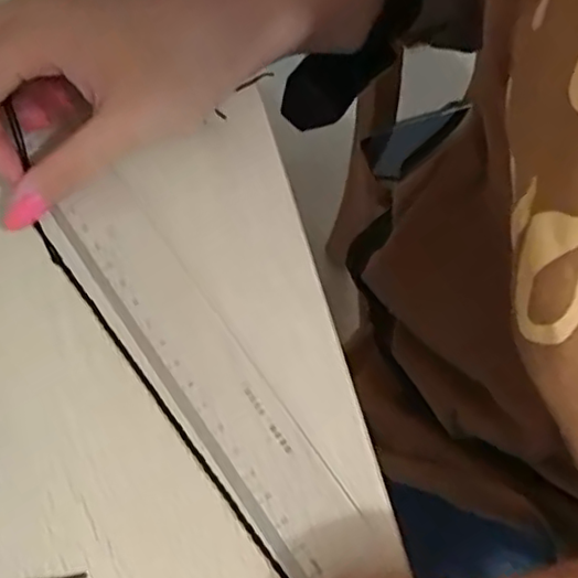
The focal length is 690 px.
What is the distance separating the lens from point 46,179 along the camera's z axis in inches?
10.62

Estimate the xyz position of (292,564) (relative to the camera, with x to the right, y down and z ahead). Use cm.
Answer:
(0.1, 9.3, 23.3)

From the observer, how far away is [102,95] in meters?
0.262

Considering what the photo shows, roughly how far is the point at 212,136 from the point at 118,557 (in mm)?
168

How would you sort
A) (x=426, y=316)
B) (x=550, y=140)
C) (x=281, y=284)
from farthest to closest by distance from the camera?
(x=426, y=316)
(x=281, y=284)
(x=550, y=140)

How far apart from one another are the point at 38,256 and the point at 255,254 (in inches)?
3.48

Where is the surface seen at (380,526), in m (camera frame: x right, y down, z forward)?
(0.031, 0.082, 0.238)

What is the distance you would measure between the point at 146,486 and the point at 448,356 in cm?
19.7

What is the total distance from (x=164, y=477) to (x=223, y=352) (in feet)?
0.164

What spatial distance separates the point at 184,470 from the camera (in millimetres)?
246

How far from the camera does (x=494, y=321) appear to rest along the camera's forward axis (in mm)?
358

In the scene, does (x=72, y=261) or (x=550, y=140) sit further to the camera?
(x=72, y=261)

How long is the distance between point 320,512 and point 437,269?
17.0 cm

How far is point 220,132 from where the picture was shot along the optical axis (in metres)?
0.293

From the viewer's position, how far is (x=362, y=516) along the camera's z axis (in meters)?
0.240

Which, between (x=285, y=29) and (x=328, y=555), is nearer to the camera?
(x=328, y=555)

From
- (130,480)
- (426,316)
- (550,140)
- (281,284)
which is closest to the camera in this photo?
(550,140)

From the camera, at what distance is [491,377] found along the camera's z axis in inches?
14.42

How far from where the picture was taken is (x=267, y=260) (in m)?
0.276

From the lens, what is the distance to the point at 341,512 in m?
0.241

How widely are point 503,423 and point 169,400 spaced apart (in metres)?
0.197

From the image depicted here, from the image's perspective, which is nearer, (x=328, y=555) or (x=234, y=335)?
(x=328, y=555)

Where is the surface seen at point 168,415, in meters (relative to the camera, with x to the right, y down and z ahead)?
(-0.044, 0.046, 0.254)
